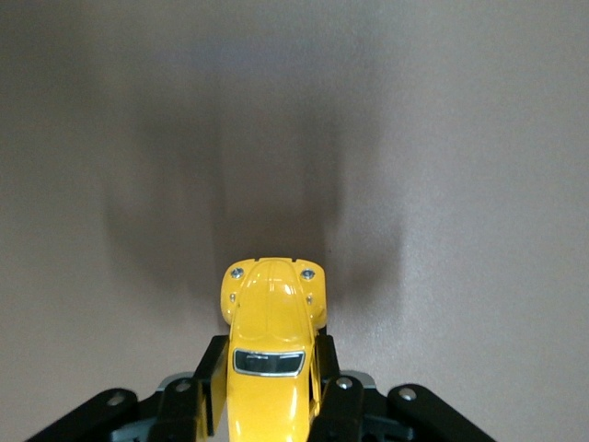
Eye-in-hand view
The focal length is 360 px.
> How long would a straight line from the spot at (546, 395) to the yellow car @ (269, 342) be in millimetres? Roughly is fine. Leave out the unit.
140
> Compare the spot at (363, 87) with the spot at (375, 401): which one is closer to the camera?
spot at (375, 401)
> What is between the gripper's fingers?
A yellow toy car
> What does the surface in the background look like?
It is a plain greyish surface with a fine, slightly grainy look and soft dark shadows across it.
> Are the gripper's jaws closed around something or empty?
The jaws are closed around an object, with one on each side of it.
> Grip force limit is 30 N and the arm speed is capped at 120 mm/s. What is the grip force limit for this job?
30 N
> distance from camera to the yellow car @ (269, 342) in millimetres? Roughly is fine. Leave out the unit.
137
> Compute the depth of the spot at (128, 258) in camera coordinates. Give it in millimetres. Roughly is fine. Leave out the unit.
177
